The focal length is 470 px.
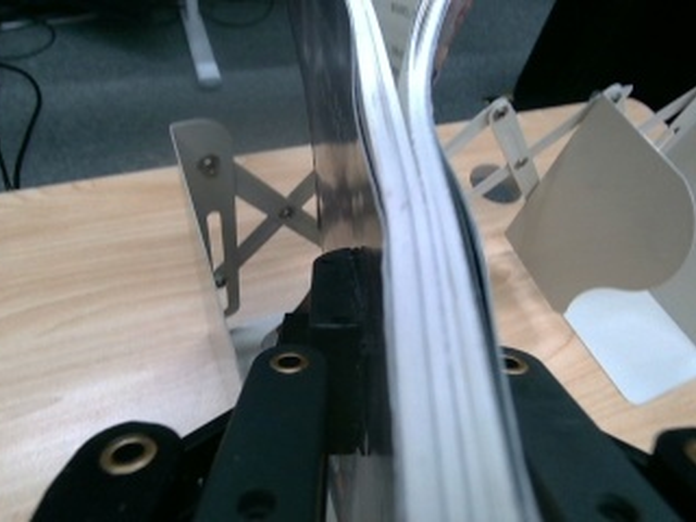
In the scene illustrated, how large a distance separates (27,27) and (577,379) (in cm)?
186.5

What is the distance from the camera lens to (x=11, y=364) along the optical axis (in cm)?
27.7

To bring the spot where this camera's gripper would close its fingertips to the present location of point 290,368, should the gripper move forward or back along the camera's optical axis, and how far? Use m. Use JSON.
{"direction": "back", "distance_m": 0.041}

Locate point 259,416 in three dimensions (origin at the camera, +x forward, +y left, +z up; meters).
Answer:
(0.062, 0.012, -0.021)

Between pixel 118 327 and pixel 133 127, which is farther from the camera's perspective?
pixel 133 127

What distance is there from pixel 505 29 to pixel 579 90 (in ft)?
2.60

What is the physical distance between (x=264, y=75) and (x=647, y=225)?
4.784 ft

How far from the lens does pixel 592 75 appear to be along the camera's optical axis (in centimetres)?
127.8

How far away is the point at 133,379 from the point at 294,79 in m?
1.41

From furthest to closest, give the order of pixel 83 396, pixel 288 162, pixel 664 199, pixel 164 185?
pixel 288 162
pixel 164 185
pixel 83 396
pixel 664 199

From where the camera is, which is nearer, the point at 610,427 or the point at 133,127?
the point at 610,427

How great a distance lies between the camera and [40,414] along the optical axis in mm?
265

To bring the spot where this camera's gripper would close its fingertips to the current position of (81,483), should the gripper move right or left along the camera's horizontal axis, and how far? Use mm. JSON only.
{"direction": "left", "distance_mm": 35}

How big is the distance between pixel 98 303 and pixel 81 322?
1.7 cm

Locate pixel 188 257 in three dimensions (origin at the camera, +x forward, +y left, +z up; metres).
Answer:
(0.341, 0.118, 0.002)

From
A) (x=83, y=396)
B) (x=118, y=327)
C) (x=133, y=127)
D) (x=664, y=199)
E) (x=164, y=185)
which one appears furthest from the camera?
(x=133, y=127)

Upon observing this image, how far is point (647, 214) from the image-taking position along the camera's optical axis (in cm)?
26.1

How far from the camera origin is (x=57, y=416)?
266 mm

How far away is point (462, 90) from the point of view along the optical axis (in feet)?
5.45

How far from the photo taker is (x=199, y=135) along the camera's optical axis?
0.18 m

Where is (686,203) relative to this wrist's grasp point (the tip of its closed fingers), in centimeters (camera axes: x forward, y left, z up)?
(12.7, -16.4, 3.6)

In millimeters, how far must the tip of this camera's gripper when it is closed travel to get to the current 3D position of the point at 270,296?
228

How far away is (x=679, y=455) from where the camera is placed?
0.199 feet

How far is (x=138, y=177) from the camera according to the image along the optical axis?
37.7cm

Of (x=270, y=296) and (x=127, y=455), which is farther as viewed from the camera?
(x=270, y=296)

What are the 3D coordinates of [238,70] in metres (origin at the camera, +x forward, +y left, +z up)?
(1.513, 0.358, 0.618)
